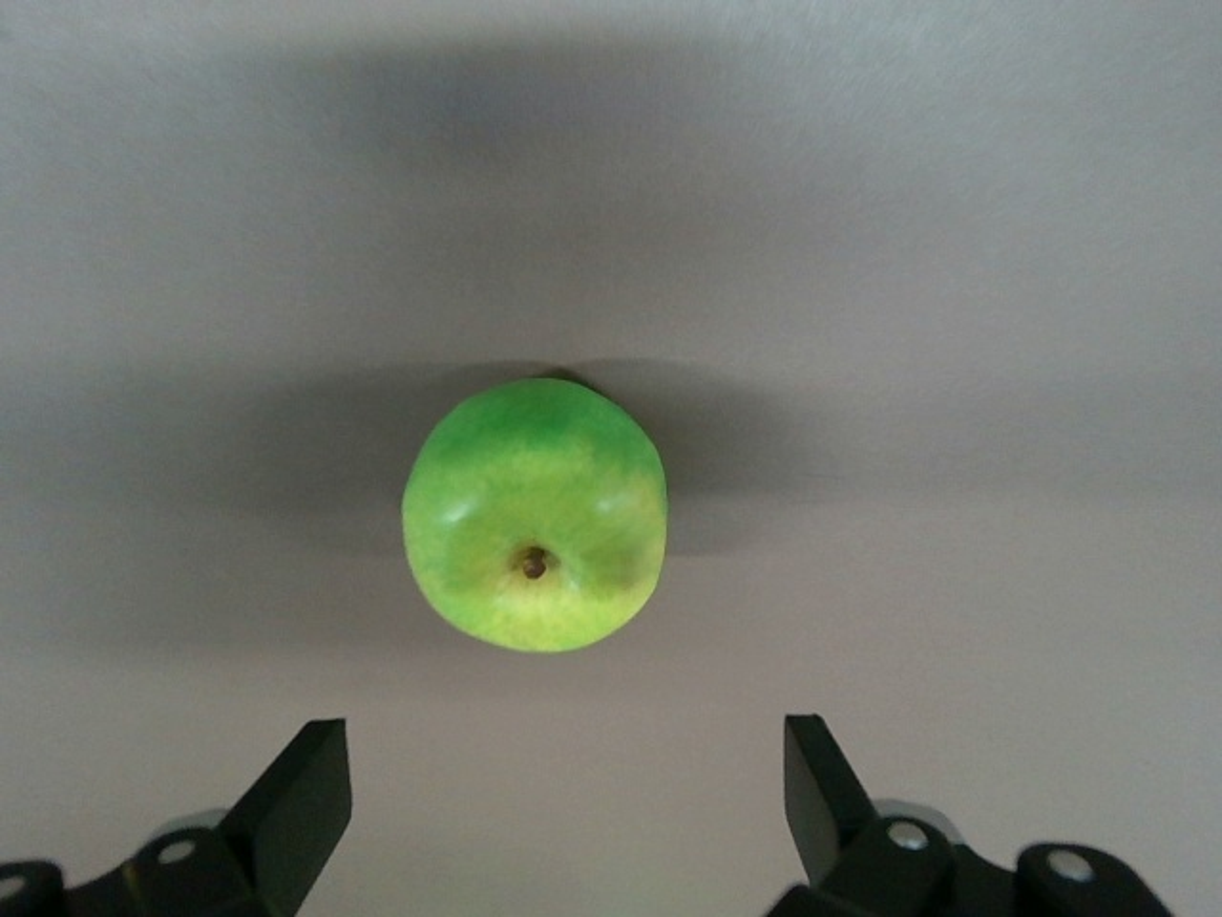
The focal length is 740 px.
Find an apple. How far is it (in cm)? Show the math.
Position in the image: (537, 486)
Edge pixels: (535, 379), (535, 650)
Span in pixels = 650 - 379 = 271 px
True span ~ 8.3 cm
Distance from the camera = focal length * true span / span in pixels = 740 * 8.3 / 271 = 22.7 cm
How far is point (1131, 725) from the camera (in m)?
0.32
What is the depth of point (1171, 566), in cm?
27.7
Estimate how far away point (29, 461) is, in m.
0.28
